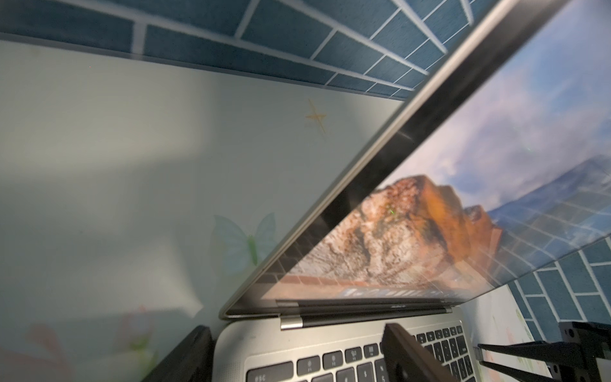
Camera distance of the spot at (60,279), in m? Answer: 0.072 m
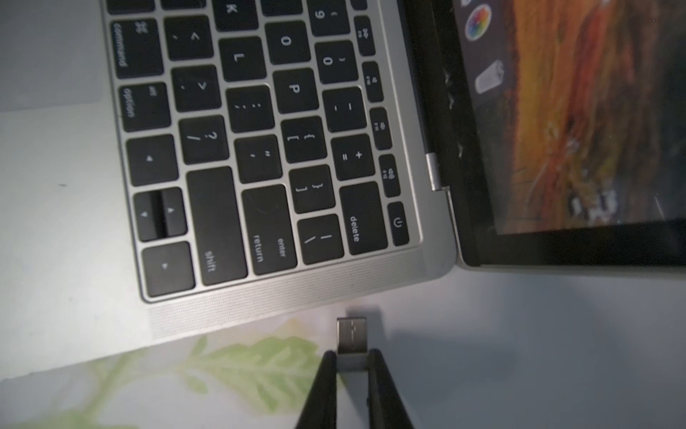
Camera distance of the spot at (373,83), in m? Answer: 0.103 m
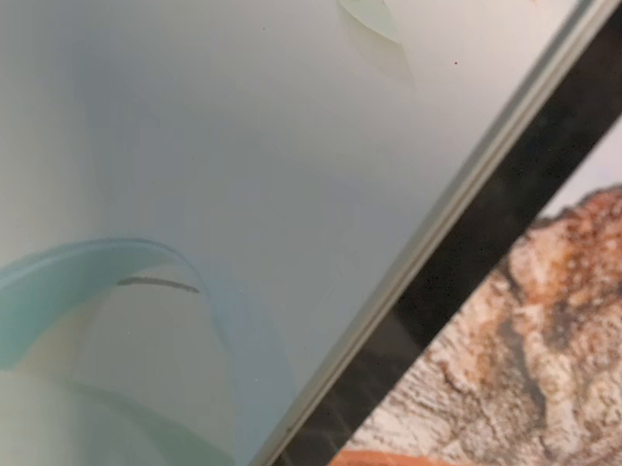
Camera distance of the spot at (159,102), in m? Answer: 0.153 m
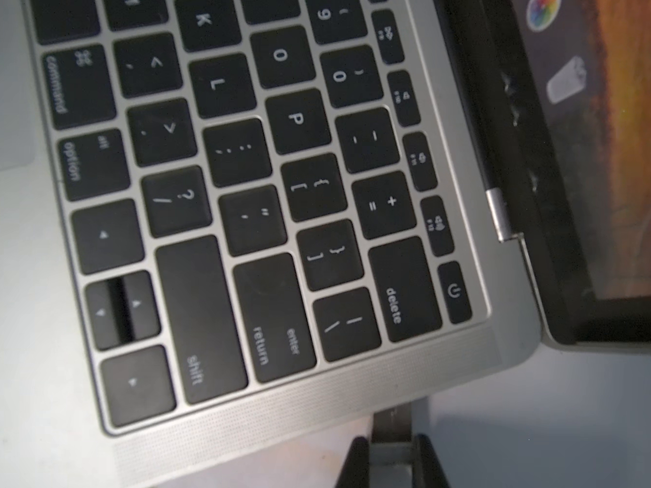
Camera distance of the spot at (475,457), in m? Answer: 0.091 m
